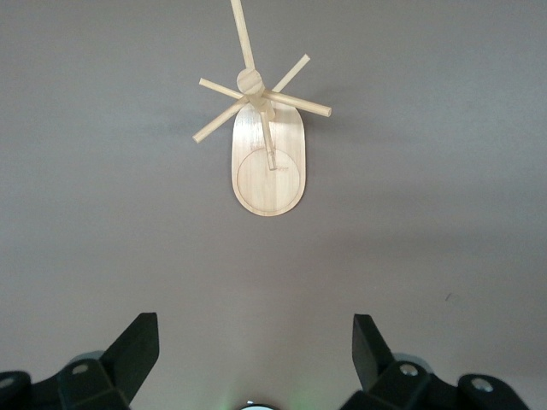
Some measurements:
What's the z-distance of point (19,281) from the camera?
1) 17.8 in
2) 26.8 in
2
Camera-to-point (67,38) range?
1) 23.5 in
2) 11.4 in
1
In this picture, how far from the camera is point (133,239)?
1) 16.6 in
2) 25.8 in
2
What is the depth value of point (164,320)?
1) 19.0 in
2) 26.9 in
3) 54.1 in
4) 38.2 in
2
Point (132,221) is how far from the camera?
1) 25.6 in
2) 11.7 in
1
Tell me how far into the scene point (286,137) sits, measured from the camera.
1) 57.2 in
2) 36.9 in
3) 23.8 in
3
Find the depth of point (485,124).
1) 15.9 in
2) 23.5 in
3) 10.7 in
2
